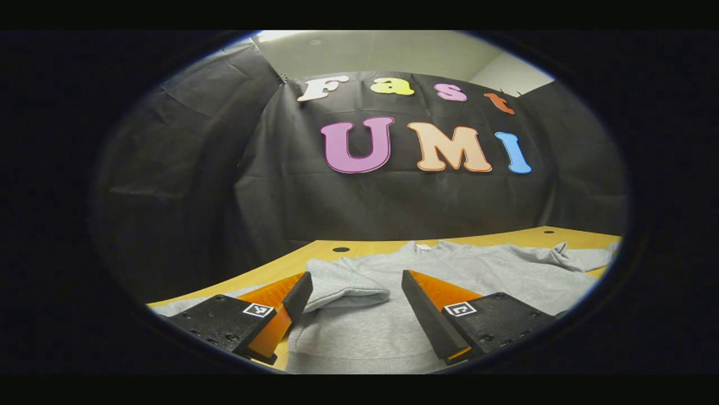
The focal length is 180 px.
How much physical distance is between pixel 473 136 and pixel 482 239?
19.16 inches

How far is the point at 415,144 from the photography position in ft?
2.068

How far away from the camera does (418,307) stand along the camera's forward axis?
9.5 cm

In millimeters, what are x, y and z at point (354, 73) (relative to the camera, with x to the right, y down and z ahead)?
(-22, -750, 664)

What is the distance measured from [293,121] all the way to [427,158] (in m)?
0.595

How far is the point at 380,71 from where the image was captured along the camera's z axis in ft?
2.157

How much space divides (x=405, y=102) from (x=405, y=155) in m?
0.295

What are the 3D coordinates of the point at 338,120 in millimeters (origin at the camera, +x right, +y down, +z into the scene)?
(-85, -401, 661)

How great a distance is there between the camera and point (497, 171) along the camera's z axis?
23.28 inches

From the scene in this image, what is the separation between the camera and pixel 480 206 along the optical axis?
0.609 meters

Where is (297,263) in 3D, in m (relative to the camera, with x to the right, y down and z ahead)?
(-0.143, 0.153, 0.384)

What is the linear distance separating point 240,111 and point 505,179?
1.195m

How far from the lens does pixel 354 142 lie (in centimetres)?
65.0

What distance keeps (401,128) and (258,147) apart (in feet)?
2.051

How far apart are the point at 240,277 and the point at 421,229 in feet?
1.963

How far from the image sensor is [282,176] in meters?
0.677

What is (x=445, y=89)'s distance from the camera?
2.065 feet

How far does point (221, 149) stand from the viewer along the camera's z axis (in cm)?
50.6
